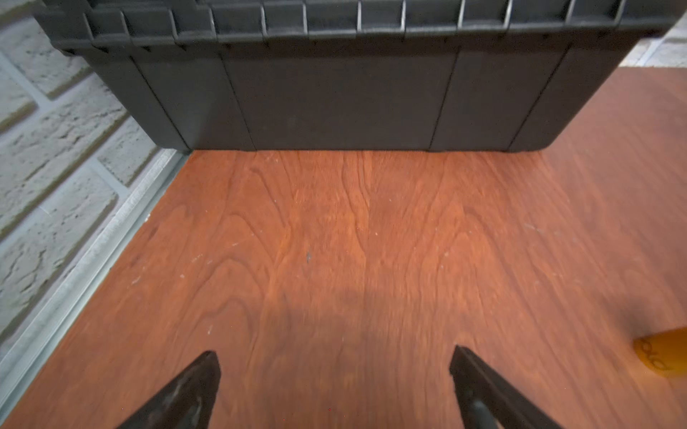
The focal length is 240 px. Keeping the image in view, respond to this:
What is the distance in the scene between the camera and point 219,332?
156 millimetres

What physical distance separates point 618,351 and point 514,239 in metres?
0.08

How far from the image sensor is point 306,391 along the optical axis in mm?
135

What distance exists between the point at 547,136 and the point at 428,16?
0.544ft

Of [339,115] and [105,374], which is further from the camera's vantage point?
[339,115]

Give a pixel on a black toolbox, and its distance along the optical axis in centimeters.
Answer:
(334, 93), 19.7 centimeters

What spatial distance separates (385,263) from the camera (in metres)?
0.18

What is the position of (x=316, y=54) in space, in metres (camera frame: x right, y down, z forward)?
(-0.015, -0.110, 0.170)

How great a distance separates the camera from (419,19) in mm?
147

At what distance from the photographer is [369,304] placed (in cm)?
16.2

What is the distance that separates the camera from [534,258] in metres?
0.17

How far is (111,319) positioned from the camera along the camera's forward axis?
0.17 meters

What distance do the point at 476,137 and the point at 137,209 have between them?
0.34 metres

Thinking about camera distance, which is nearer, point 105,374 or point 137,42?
point 105,374

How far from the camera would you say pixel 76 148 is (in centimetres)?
22.8

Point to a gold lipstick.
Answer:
(661, 354)

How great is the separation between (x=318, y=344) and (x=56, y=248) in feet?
0.86

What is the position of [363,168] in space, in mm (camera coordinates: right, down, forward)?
(25, -48, 237)

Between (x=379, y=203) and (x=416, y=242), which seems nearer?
(x=416, y=242)
